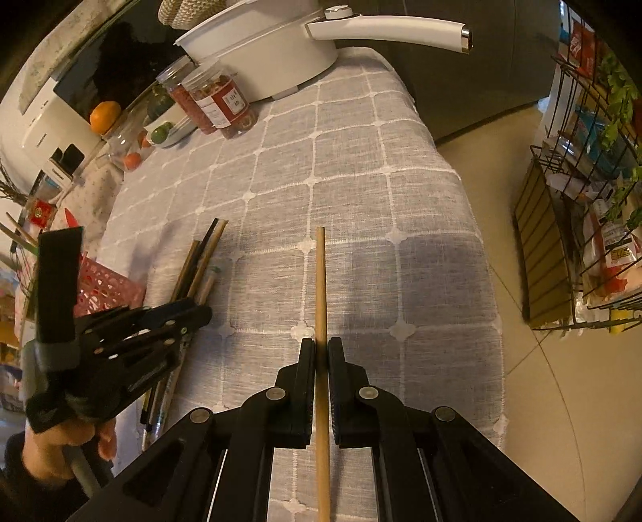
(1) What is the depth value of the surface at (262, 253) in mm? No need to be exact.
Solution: 211 mm
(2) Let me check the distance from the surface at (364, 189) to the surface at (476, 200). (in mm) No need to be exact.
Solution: 439 mm
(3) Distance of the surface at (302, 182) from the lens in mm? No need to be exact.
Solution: 224 mm
